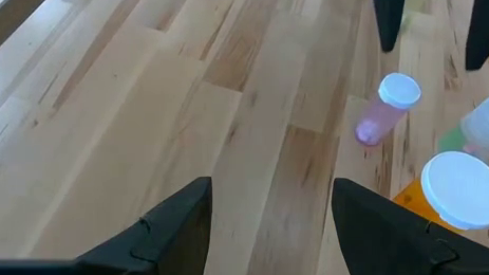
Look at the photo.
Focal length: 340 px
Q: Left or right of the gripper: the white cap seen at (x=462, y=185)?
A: Right, judging by the image.
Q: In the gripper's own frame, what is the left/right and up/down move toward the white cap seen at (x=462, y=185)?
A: You'd move 110 millimeters to the right and 36 millimeters down.
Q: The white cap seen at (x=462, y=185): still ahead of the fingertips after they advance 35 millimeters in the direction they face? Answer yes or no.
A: yes
